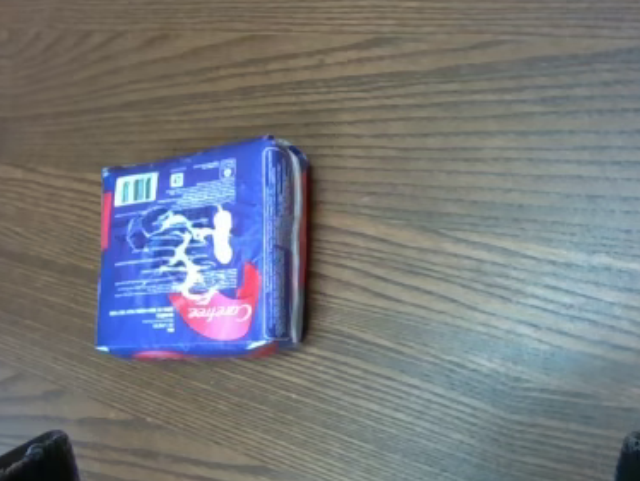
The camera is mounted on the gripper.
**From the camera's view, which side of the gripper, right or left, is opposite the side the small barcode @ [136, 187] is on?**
right

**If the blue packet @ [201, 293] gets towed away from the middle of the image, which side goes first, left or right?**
left

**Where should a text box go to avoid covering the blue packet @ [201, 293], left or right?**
right

